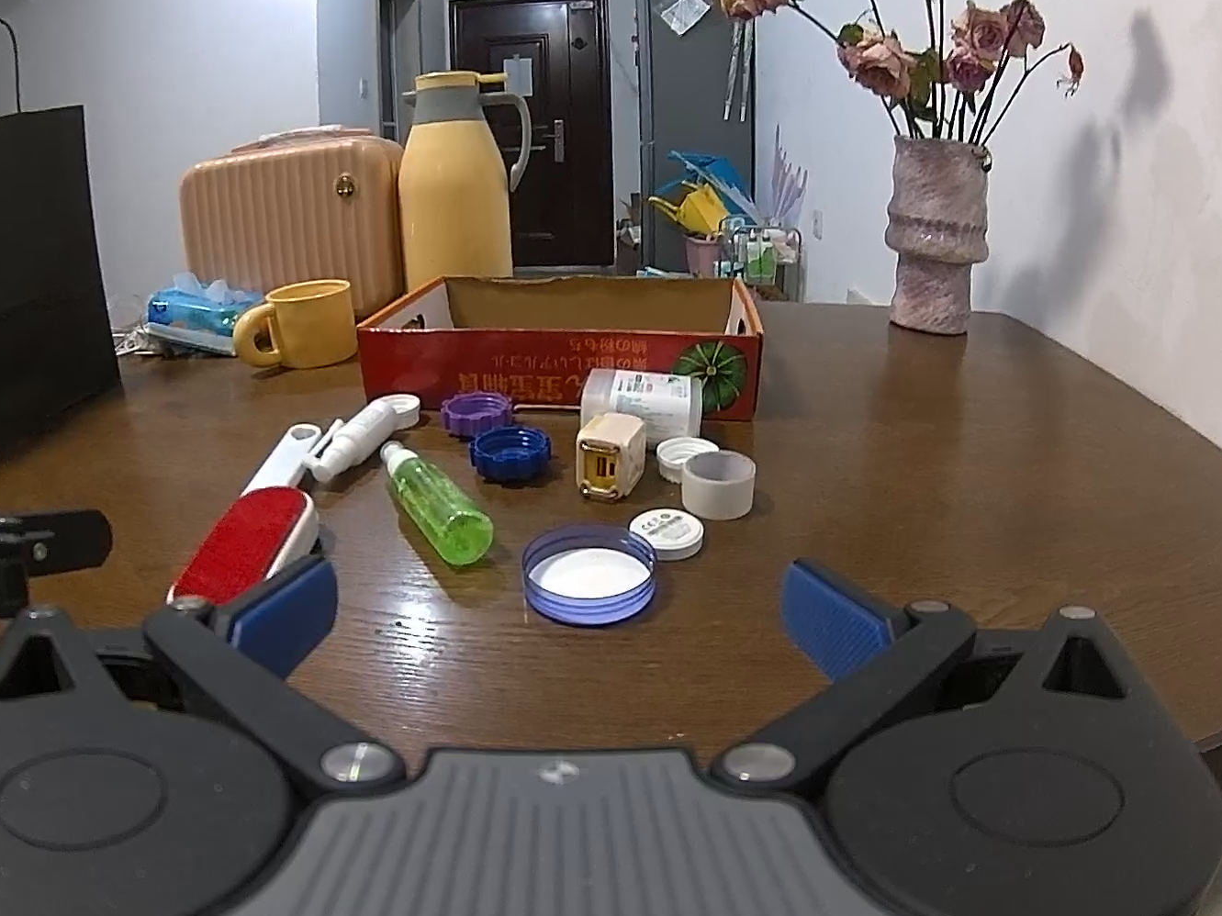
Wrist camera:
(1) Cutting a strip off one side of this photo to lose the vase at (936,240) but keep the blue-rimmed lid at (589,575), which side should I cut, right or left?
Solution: right
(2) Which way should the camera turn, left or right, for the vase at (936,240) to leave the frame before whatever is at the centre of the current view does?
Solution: left
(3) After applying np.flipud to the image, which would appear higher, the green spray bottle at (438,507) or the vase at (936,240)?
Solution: the green spray bottle
